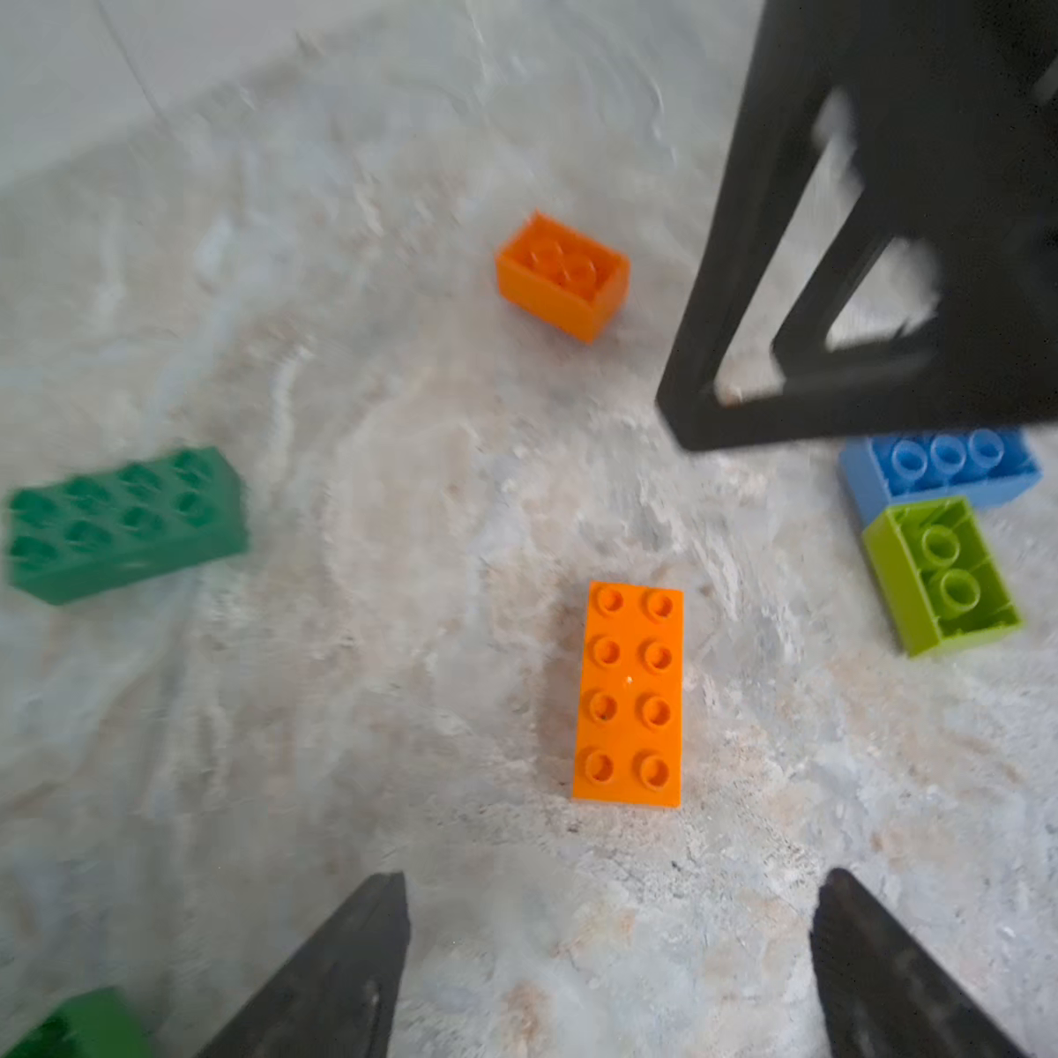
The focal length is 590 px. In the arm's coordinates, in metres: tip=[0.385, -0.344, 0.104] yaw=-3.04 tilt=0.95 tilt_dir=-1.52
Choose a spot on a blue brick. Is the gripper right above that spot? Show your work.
Blue brick: at (902, 468)
Spot straight below the gripper: (590, 885)
Offset right in the picture ≈ 0.117 m
Offset up in the picture ≈ 0.130 m
Picture right, in the arm's axes = (cos(yaw), sin(yaw)) = (cos(-3.04), sin(-3.04)) = (-0.995, -0.101)
Picture up, in the arm's axes = (-sin(yaw), cos(yaw)) = (0.101, -0.995)
Move = offset right · picture right + offset up · picture up = 0.117 · (-0.995, -0.101) + 0.130 · (0.101, -0.995) = (-0.103, -0.141) m
Target = tip + move = (0.385, -0.344) + (-0.103, -0.141) = (0.282, -0.485) m
Distance to move = √((-0.103)² + (-0.141)²) = 0.175 m
Lined up (within 0.02 m)? 0.175 ≥ 0.02, so no
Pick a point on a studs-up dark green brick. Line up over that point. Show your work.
Studs-up dark green brick: at (102, 531)
Spot straight below the gripper: (590, 885)
Offset right in the picture ≈ -0.156 m
Offset up in the picture ≈ 0.093 m
Picture right, in the arm's axes = (cos(yaw), sin(yaw)) = (cos(-3.04), sin(-3.04)) = (-0.995, -0.101)
Picture up, in the arm's axes = (-sin(yaw), cos(yaw)) = (0.101, -0.995)
Move = offset right · picture right + offset up · picture up = -0.156 · (-0.995, -0.101) + 0.093 · (0.101, -0.995) = (0.165, -0.077) m
Target = tip + move = (0.385, -0.344) + (0.165, -0.077) = (0.550, -0.421) m
Distance to move = √(0.165² + (-0.077)²) = 0.182 m
Lined up to begin with (within 0.02 m)? 0.182 ≥ 0.02, so no
